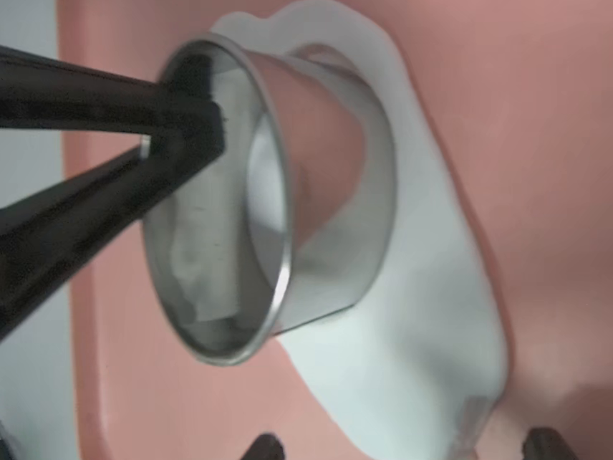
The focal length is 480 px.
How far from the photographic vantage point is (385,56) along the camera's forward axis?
0.11m

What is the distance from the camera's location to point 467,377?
0.353 feet

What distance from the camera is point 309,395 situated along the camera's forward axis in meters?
0.15

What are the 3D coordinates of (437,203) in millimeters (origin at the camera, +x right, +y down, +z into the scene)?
(31, -6, 107)

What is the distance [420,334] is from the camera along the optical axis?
0.378 feet

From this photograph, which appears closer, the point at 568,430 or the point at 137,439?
the point at 568,430

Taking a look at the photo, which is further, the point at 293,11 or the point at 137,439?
the point at 137,439

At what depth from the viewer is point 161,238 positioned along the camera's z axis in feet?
0.46

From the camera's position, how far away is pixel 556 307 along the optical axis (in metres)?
0.09

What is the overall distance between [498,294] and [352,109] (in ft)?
0.16

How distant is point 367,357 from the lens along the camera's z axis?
0.13 m

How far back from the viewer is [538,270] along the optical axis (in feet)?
0.31

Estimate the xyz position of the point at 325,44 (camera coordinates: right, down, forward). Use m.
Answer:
(0.006, -0.046, 0.124)

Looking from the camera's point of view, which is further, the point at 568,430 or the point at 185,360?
the point at 185,360

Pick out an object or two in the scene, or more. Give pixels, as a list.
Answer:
- metal ring cup (321,185)

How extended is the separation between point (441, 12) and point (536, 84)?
0.088 feet

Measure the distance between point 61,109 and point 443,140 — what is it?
86mm
